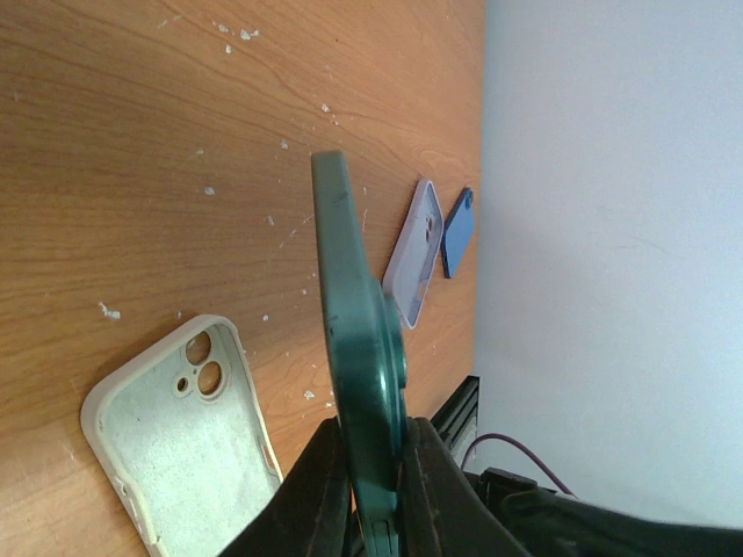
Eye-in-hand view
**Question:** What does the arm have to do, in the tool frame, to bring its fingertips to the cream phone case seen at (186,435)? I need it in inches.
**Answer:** left: 3.4 inches, then down: 3.2 inches, then forward: 3.4 inches

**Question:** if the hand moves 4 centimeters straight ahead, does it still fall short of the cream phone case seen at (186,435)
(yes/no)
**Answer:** yes

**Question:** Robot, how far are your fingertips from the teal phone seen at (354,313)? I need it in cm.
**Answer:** 4.1 centimeters

